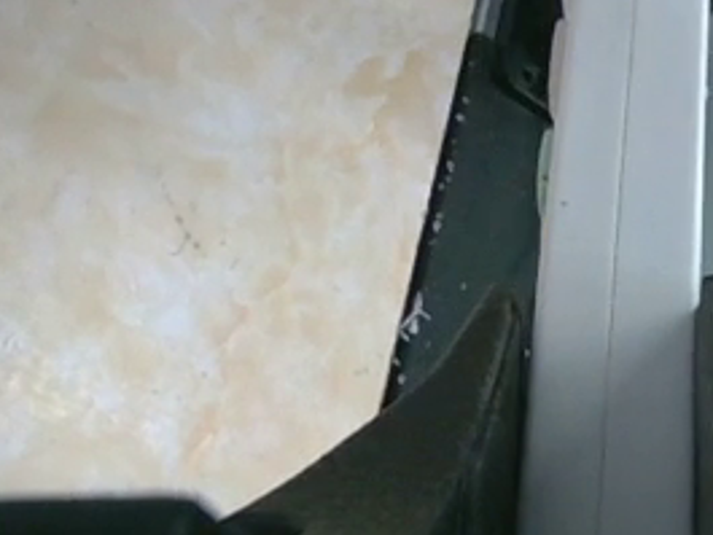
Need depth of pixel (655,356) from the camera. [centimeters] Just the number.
12.5

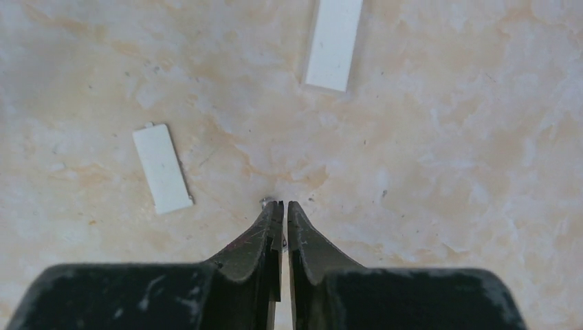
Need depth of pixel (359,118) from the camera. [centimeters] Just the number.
22.9

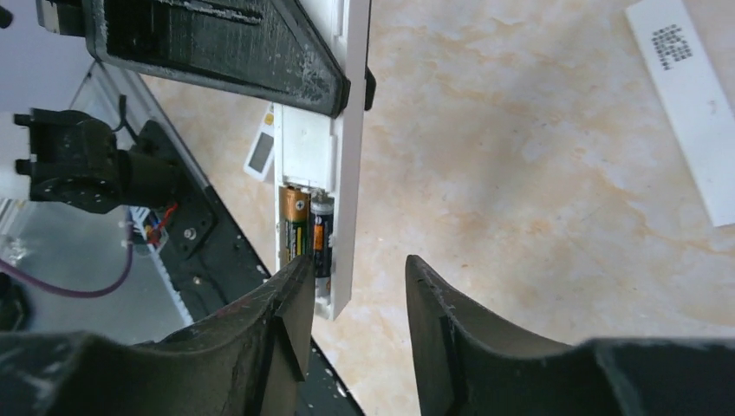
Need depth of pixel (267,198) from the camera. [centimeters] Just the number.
39.2

